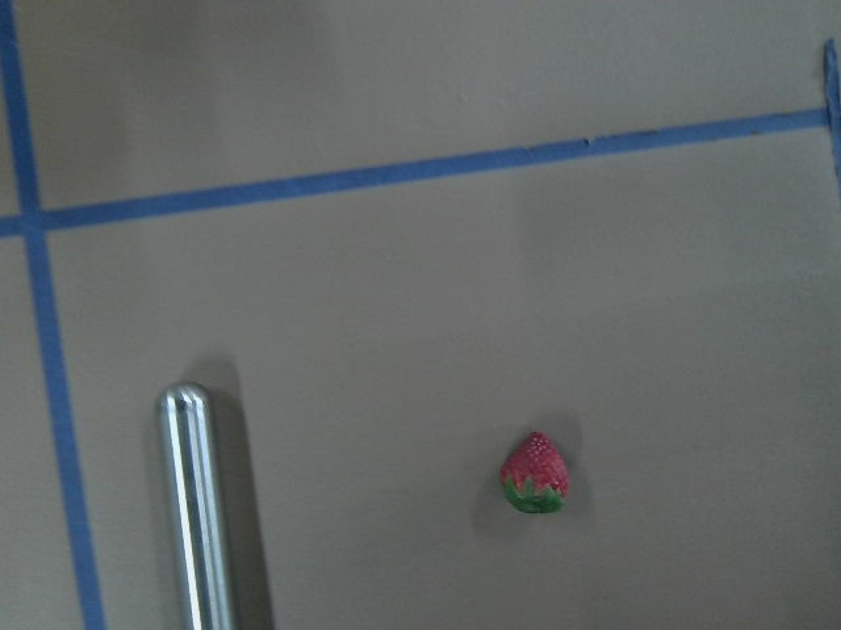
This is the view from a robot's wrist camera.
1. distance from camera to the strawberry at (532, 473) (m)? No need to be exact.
0.27
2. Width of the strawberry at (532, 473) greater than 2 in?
No
